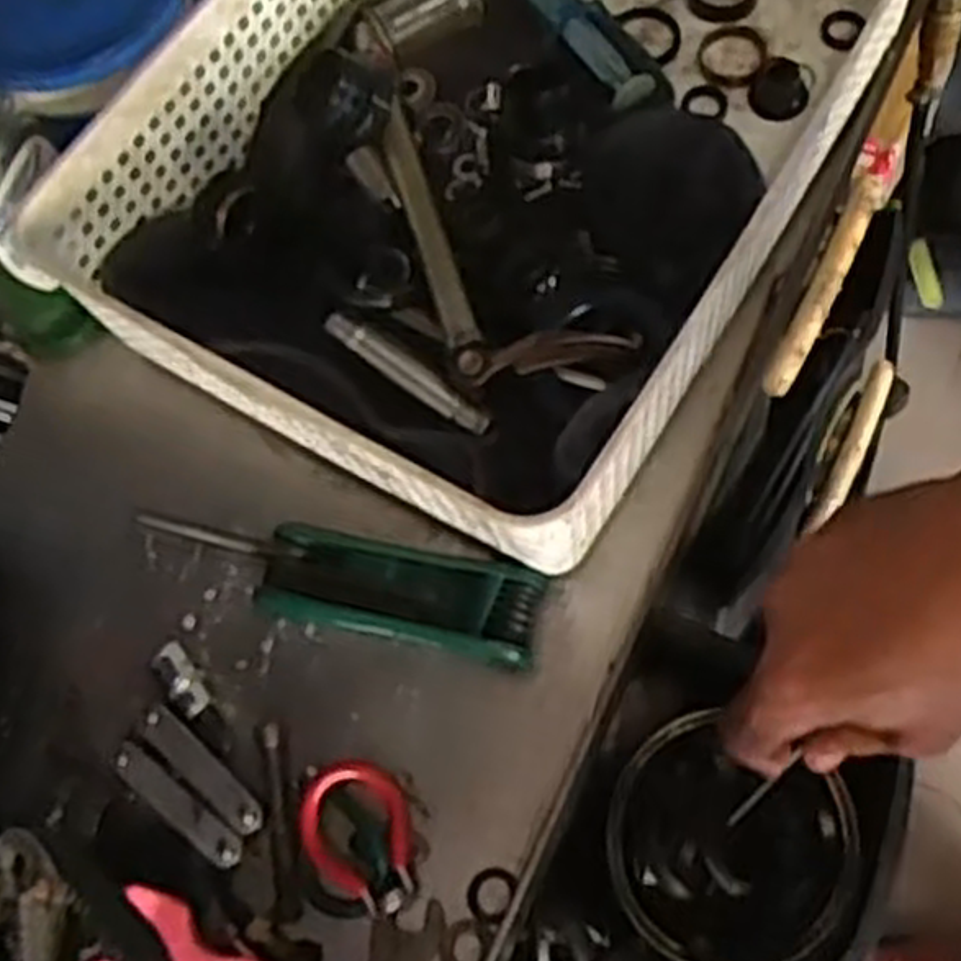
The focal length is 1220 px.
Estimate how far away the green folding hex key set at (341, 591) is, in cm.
46.4
